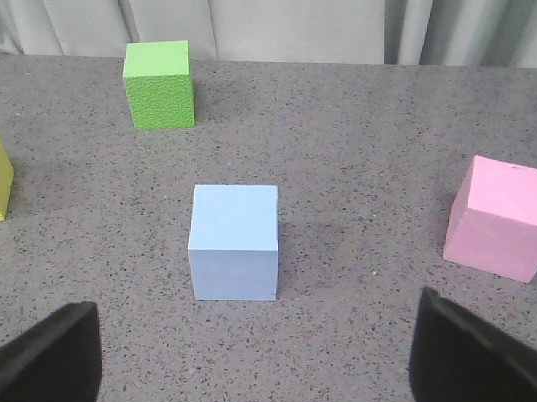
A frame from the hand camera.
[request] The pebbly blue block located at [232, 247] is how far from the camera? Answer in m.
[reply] The camera is 0.316 metres from the pebbly blue block located at [232, 247].
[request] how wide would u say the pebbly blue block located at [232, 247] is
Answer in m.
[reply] Best guess: 0.057 metres.
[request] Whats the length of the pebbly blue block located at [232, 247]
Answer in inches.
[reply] Around 3.3 inches long.
